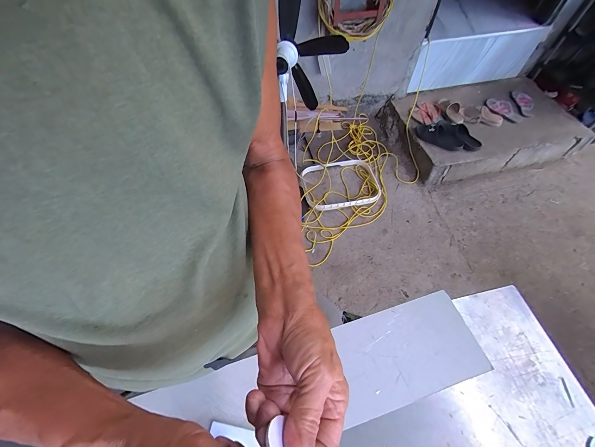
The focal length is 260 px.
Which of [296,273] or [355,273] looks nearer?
[296,273]

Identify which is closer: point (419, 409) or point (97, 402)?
point (97, 402)

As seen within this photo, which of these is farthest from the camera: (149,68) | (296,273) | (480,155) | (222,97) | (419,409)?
(480,155)

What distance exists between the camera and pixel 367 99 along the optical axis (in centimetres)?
169.4

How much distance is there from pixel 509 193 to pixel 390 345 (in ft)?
5.49

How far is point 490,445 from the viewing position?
0.38 m

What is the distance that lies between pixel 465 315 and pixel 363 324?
188mm

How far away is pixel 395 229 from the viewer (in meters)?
1.44

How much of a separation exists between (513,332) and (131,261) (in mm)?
595

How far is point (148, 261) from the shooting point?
0.23 meters

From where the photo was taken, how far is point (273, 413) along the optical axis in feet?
0.61

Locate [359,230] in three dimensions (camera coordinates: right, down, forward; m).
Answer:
(0.350, 0.037, 1.465)

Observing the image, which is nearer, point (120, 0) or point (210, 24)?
point (120, 0)

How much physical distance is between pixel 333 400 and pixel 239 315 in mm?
149

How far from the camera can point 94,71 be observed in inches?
5.56

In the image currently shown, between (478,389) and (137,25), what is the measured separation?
602 millimetres

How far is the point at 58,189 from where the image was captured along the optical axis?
158 mm

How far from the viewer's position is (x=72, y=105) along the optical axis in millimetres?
140

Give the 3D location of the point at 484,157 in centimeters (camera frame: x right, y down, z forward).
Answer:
(112.1, -39.6, 155.8)

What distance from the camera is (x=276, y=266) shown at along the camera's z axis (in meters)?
0.27

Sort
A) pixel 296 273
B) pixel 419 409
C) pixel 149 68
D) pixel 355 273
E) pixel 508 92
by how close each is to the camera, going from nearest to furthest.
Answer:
pixel 149 68, pixel 296 273, pixel 419 409, pixel 355 273, pixel 508 92

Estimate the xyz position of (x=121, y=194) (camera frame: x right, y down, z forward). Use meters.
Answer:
(-0.127, -0.021, 0.188)

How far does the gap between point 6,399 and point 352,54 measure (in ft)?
5.64
